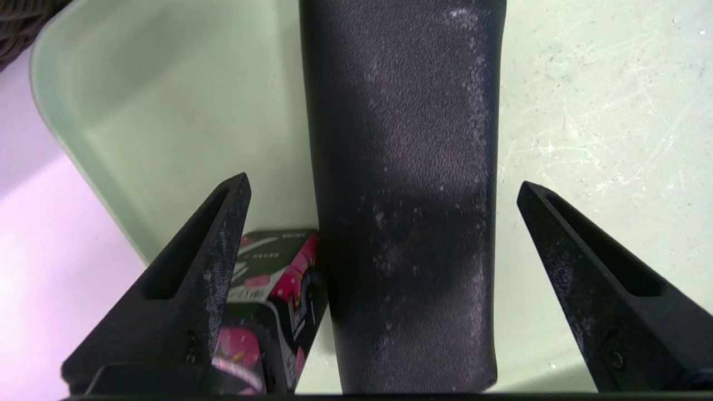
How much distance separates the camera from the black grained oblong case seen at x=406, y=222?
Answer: Relative to the camera, the black grained oblong case seen at x=406, y=222 sits at a depth of 0.129 metres.
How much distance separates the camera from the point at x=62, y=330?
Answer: Relative to the camera, the point at x=62, y=330 sits at a depth of 0.221 metres.
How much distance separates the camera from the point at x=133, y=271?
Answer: Relative to the camera, the point at x=133, y=271 sits at a depth of 0.203 metres.
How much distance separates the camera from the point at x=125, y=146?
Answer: Relative to the camera, the point at x=125, y=146 sits at a depth of 0.179 metres.
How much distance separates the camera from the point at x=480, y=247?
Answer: Relative to the camera, the point at x=480, y=247 sits at a depth of 0.133 metres.
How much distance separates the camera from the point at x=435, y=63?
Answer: Relative to the camera, the point at x=435, y=63 sits at a depth of 0.118 metres.
